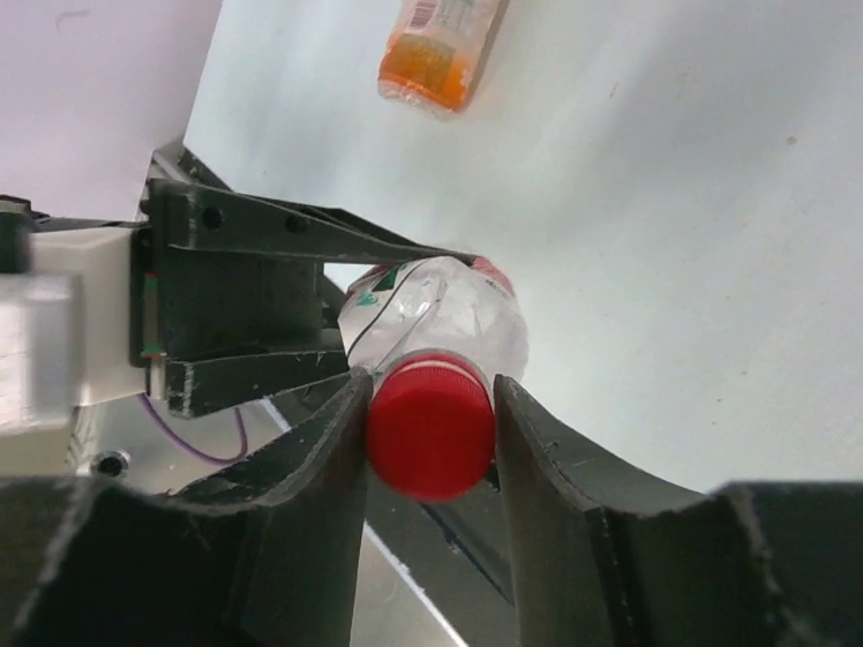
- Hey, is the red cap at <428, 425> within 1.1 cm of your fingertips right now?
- No
